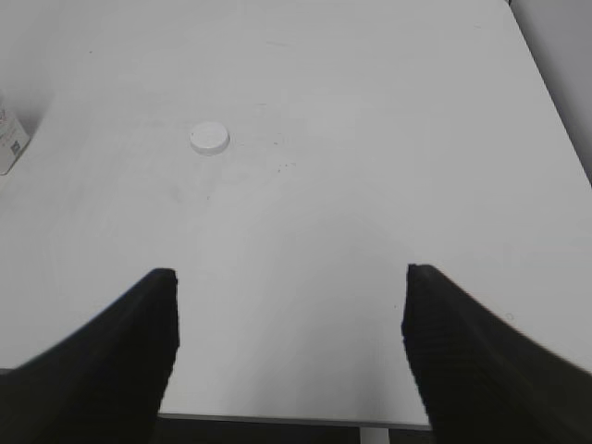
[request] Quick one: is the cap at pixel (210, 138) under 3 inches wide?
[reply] Yep.
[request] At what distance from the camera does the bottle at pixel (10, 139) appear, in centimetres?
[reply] 44.0 centimetres.
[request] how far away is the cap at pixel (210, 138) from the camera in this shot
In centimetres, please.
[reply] 47.2 centimetres.
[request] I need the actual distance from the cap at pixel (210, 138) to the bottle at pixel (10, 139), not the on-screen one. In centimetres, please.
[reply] 18.8 centimetres.
